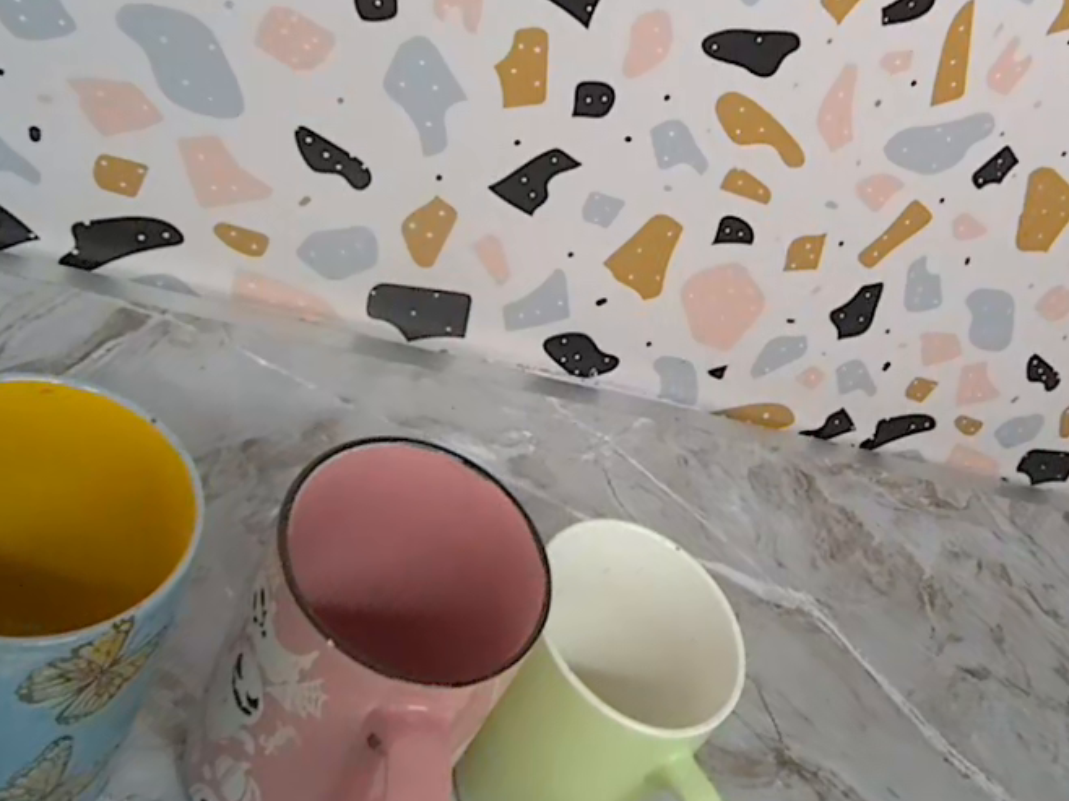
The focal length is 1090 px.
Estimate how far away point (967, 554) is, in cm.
70.7
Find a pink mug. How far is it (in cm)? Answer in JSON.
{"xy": [439, 636], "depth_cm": 38.8}
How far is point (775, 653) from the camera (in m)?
0.557
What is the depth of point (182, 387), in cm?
49.0
